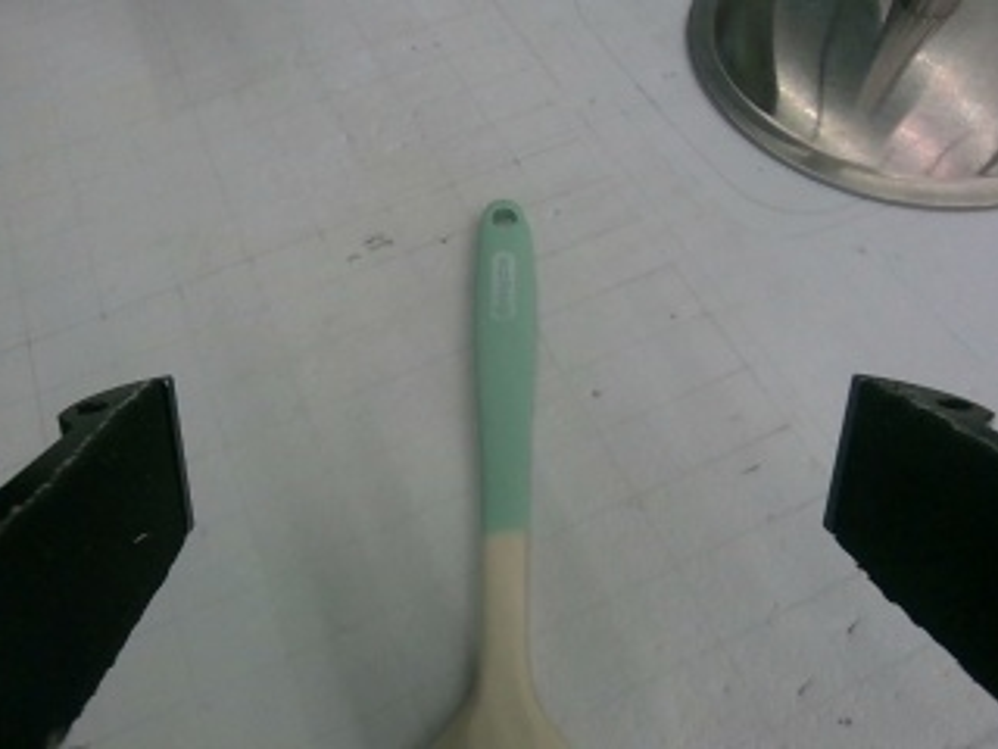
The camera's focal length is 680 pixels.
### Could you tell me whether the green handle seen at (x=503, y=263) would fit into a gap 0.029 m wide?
yes

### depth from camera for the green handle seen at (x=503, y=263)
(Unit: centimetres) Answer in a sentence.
The camera sees the green handle seen at (x=503, y=263) at a depth of 20.6 cm.

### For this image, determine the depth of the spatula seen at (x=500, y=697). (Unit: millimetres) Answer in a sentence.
The spatula seen at (x=500, y=697) appears at a camera distance of 152 mm.

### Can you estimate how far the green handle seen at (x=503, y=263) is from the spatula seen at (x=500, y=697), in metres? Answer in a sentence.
The distance separating the spatula seen at (x=500, y=697) and the green handle seen at (x=503, y=263) is roughly 0.119 m.

